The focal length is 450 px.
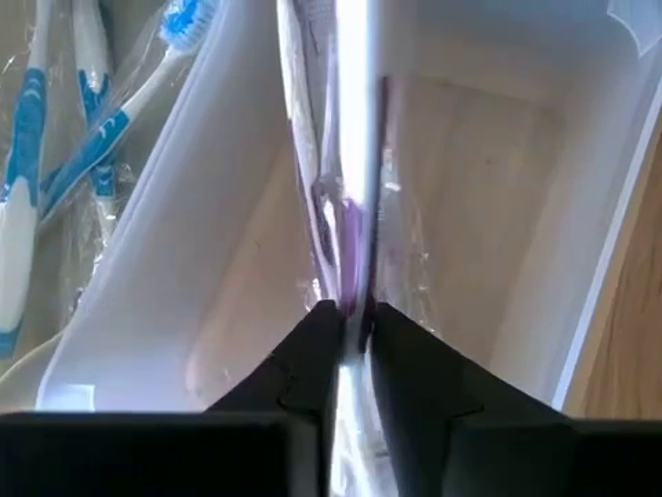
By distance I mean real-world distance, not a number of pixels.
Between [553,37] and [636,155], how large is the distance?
7.0cm

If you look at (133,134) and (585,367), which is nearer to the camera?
(585,367)

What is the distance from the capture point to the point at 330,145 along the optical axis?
0.458 feet

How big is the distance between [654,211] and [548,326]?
5.7 cm

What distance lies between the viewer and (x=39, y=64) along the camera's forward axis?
0.180 m

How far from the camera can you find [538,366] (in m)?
0.158

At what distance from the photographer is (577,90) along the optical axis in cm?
17.1

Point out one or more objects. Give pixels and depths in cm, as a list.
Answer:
- wrapped toothbrush (344,207): 13.5 cm

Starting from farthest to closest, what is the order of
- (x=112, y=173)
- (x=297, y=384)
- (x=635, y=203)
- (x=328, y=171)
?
(x=112, y=173)
(x=635, y=203)
(x=328, y=171)
(x=297, y=384)

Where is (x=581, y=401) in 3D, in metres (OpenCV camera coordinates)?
(0.085, 0.052, 0.154)

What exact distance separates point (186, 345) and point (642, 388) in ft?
0.539

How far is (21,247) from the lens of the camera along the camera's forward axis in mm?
165

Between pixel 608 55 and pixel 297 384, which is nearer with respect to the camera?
pixel 297 384

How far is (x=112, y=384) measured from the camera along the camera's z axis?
0.483ft

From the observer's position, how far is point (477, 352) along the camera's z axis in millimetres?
163

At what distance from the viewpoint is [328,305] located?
0.337 ft

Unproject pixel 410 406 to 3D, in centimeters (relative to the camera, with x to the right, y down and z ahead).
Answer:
(1.3, 2.6, 7.5)
